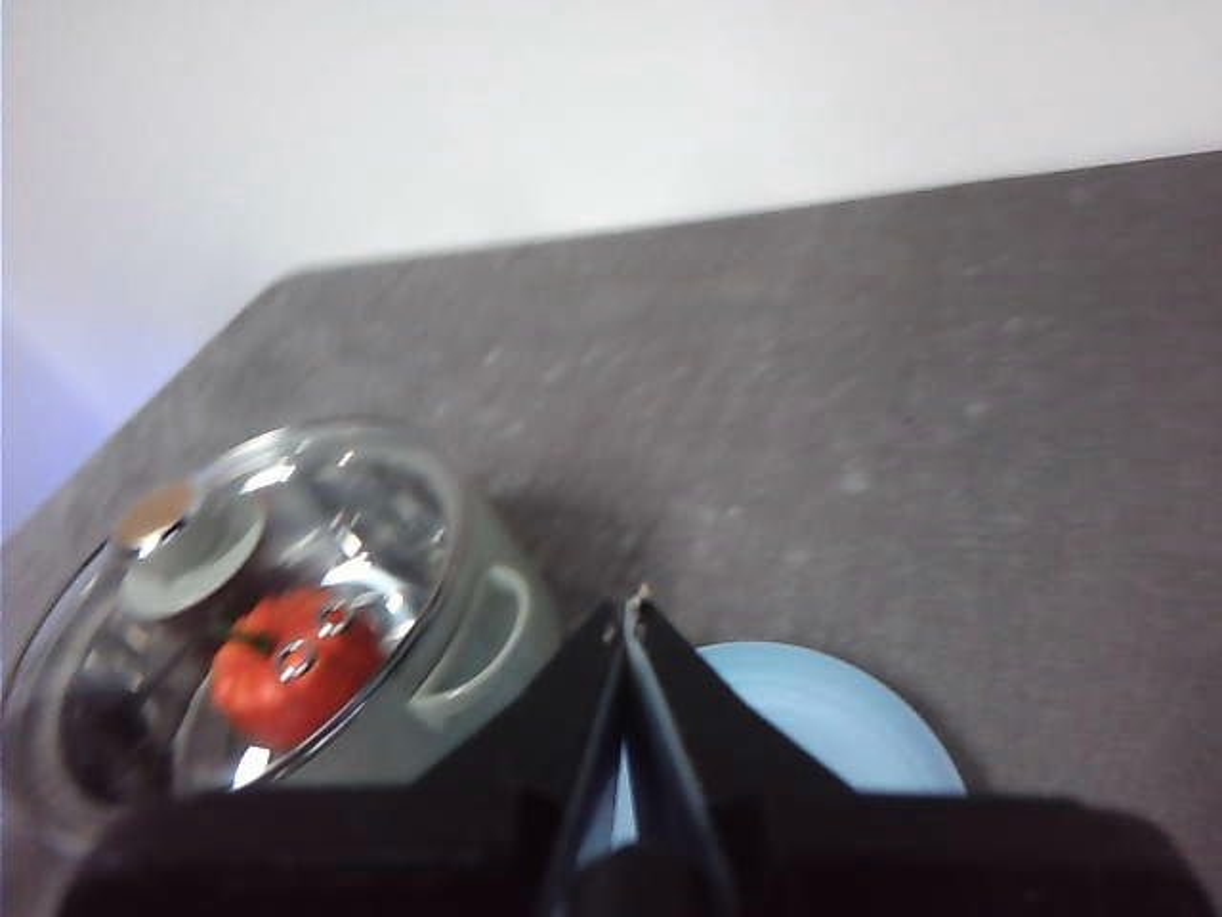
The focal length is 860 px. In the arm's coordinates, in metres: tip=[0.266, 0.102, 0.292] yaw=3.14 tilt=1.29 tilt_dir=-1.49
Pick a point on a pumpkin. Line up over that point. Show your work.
Pumpkin: at (291, 660)
Where the gripper would land: below the picture
Offset right in the picture ~ -0.213 m
Offset up in the picture ~ 0.175 m
Picture right, in the arm's axes = (cos(yaw), sin(yaw)) = (cos(3.14), sin(3.14)) = (-1.000, 0.002)
Picture up, in the arm's axes = (-sin(yaw), cos(yaw)) = (-0.002, -1.000)
Move = offset right * picture right + offset up * picture up = -0.213 * (-1.000, 0.002) + 0.175 * (-0.002, -1.000) = (0.213, -0.175) m
New position = tip + move = (0.266, 0.102) + (0.213, -0.175) = (0.479, -0.073) m
Distance to move = sqrt(0.213**2 + (-0.175)**2) = 0.276 m
Lined up before moving (within 0.02 m)? 0.276 >= 0.02, so no
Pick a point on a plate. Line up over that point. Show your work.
Plate: at (821, 715)
Where the gripper would land: below the picture
Offset right in the picture ~ 0.022 m
Offset up in the picture ~ 0.157 m
Picture right, in the arm's axes = (cos(yaw), sin(yaw)) = (cos(3.14), sin(3.14)) = (-1.000, 0.002)
Picture up, in the arm's axes = (-sin(yaw), cos(yaw)) = (-0.002, -1.000)
Move = offset right * picture right + offset up * picture up = 0.022 * (-1.000, 0.002) + 0.157 * (-0.002, -1.000) = (-0.022, -0.157) m
New position = tip + move = (0.266, 0.102) + (-0.022, -0.157) = (0.244, -0.055) m
Distance to move = sqrt((-0.022)**2 + (-0.157)**2) = 0.159 m
Lined up before moving (within 0.02 m)? 0.159 >= 0.02, so no
